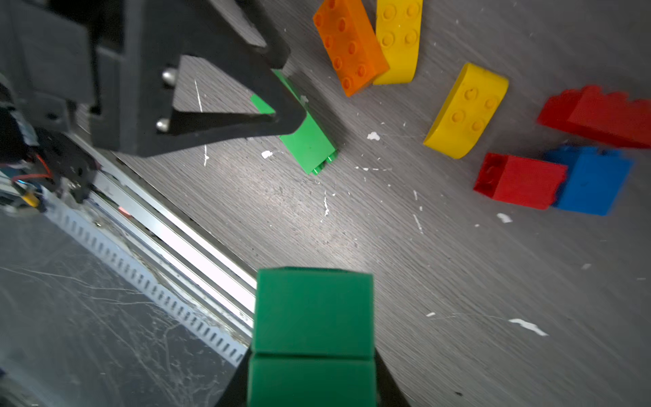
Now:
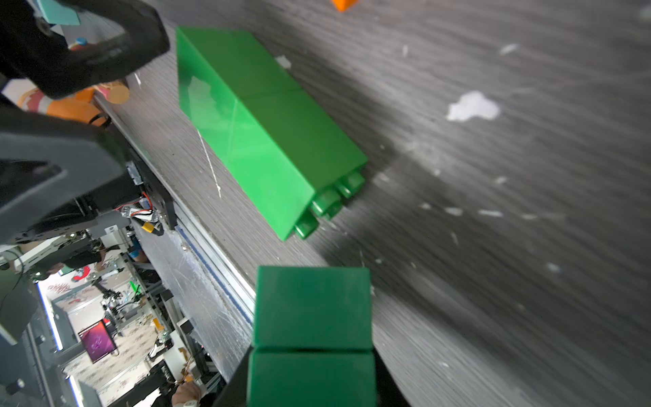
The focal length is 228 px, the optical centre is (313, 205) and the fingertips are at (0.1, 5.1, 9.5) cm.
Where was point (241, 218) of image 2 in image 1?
[229, 185]
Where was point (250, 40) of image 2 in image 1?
[291, 83]
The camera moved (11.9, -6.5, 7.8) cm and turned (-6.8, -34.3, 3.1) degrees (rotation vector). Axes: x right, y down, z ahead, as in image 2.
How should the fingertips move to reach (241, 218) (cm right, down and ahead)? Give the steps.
Same point in image 1: (229, 185)
Lens distortion: small
With the camera's turn undone = (229, 185) rotated by (6.8, 34.3, -3.1) degrees = (368, 158)
Parallax in x = 368 - 241 = 127 px
Pixels from centre = 368 - 313 = 55 px
Depth = (focal length * move right - pixels from centre * move ahead) / parallax = (228 * 11.9 - 55 * 7.8) / 127 = (2713.2 - 429) / 127 = 2284.2 / 127 = 18.0 cm
Right of the camera = (x - centre x) * depth / focal length = (241 - 313) * 18.0 / 228 = -5.7 cm
Down from the camera = (y - centre y) * depth / focal length = (218 - 205) * 18.0 / 228 = 1.0 cm
From the fingertips = (right, down, depth) - fingertips = (-5.7, 1.0, 18.0) - (0.1, 5.1, 9.5) = (-5.8, -4.1, 8.5) cm
Would the fingertips close on that exact spot? no
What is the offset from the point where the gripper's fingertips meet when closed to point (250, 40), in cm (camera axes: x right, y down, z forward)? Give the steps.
Same point in image 1: (291, 83)
Lens distortion: small
With the camera's turn undone = (291, 83) rotated by (6.8, 34.3, -3.1) degrees = (433, 23)
Parallax in x = 433 - 250 = 183 px
Pixels from centre = 433 - 313 = 120 px
Depth = (focal length * move right - pixels from centre * move ahead) / parallax = (228 * 11.9 - 120 * 7.8) / 183 = (2713.2 - 936) / 183 = 1777.2 / 183 = 9.7 cm
Right of the camera ~ -2.7 cm
Down from the camera ~ -6.5 cm
From the fingertips = (right, down, depth) - fingertips = (-2.7, -6.5, 9.7) - (0.1, 5.1, 9.5) = (-2.8, -11.6, 0.2) cm
Would the fingertips close on that exact spot? no
